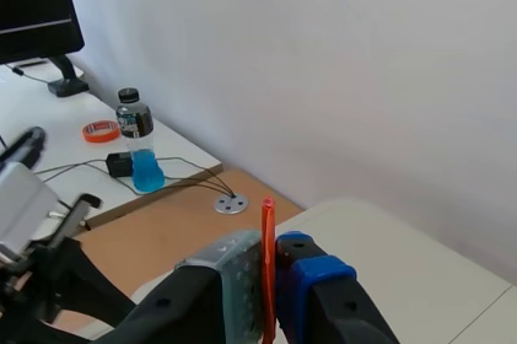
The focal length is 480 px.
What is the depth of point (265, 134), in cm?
103.8
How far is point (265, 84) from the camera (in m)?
0.962
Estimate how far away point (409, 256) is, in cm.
61.8
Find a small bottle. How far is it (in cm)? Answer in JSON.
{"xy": [134, 117], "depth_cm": 96.6}
